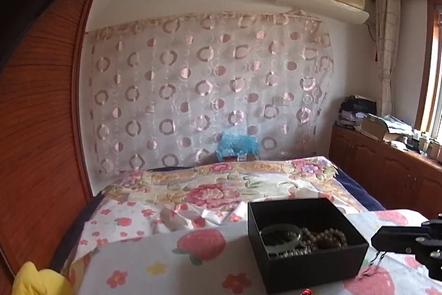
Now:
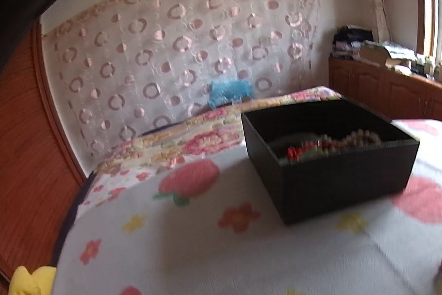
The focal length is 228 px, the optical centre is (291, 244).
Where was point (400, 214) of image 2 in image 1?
[348, 294]
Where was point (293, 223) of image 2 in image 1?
[272, 293]
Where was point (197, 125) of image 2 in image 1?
[203, 174]
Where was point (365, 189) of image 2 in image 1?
[324, 275]
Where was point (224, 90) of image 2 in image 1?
[232, 142]
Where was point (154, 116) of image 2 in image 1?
[164, 152]
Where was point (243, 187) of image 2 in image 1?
[241, 260]
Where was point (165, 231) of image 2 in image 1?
[183, 281]
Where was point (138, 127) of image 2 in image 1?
[148, 158]
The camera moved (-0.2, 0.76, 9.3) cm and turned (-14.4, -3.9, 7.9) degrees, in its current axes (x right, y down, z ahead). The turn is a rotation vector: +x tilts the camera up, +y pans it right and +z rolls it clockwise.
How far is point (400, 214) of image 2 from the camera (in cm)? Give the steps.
Match in image 1: (348, 294)
Lens distortion: too large to triangulate
Depth ≈ 18.0 cm
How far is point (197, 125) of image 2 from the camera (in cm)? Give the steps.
Match in image 1: (203, 174)
Lens distortion: too large to triangulate
Depth ≈ 101.6 cm
